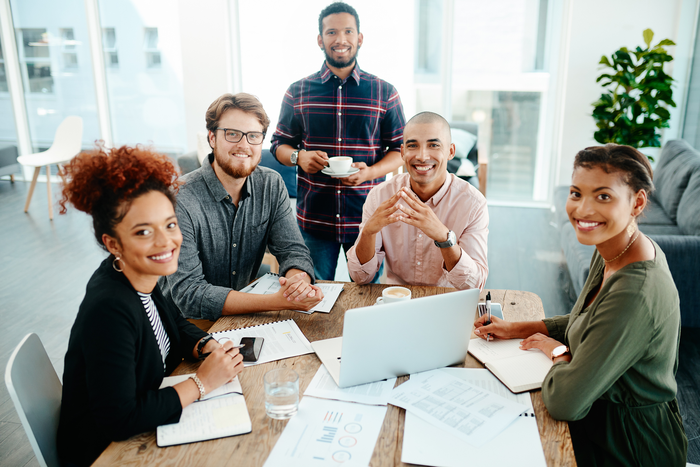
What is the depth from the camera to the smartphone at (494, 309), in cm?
156.4
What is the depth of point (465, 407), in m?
1.130
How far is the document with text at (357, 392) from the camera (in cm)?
118.5
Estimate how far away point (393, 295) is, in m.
1.521
